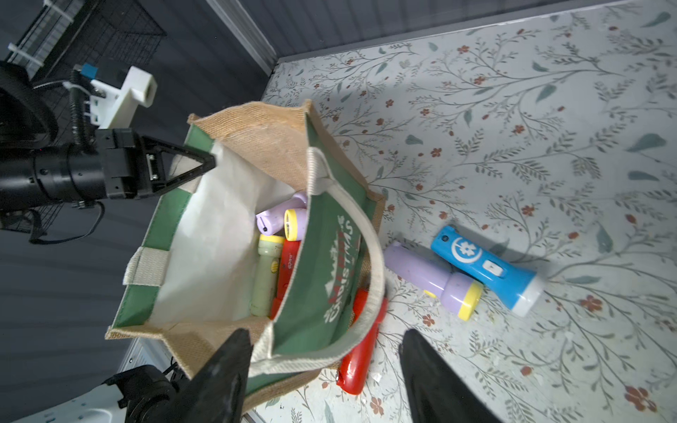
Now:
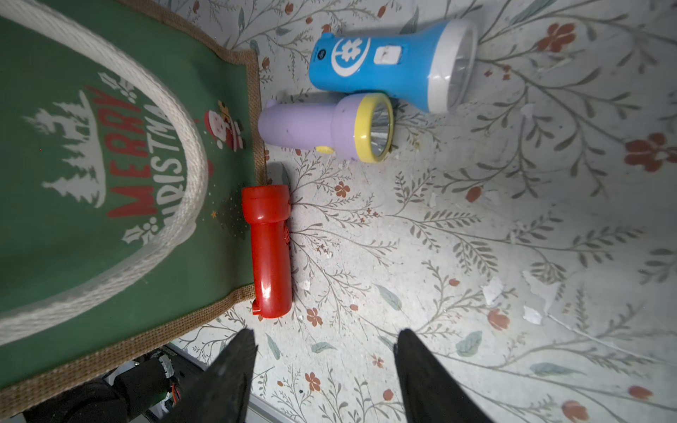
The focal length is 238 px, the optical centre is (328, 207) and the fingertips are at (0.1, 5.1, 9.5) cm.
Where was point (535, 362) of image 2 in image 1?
out of view
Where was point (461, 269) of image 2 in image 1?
[508, 419]
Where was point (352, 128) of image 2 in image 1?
[462, 298]
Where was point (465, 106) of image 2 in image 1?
[529, 312]
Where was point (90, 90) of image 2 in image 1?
[338, 230]
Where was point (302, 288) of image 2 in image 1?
[373, 378]
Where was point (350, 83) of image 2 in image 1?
[461, 265]
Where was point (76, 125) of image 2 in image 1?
[335, 252]
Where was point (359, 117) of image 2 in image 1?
[468, 294]
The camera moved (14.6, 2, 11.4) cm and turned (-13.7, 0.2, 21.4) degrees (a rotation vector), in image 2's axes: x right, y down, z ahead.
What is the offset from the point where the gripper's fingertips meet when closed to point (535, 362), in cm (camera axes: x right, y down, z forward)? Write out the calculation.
In image 1: out of view, so can't triangulate
Depth by eye ≈ 15.1 cm
Right of the camera ≈ 13.3 cm
Down from the camera ≈ 9.2 cm
From the fingertips = (right, down, depth) - fingertips = (13.3, 9.2, 15.1) - (0.1, 5.1, 9.5) = (13.2, 4.1, 5.6) cm
Between the fingers? no
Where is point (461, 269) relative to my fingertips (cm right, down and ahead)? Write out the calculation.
In image 1: (508, 419)
Lens distortion: small
Corrected for the turn = (508, 419) rotated by (13.7, -0.2, -21.4) degrees = (531, 269)
Shift in x = 531 - 461 = 70 px
Pixels from centre = 531 - 328 = 203 px
Depth = (focal length * move right - pixels from centre * move ahead) / shift = (238 * 14.6 - 203 * 11.4) / 70 = (3474.8 - 2314.2) / 70 = 1160.6 / 70 = 16.6 cm
Right of the camera ≈ 9.3 cm
Down from the camera ≈ 4.1 cm
From the fingertips = (right, down, depth) - fingertips = (9.3, 4.1, 16.6) - (0.1, 5.1, 9.5) = (9.2, -1.0, 7.1) cm
Between the fingers? no
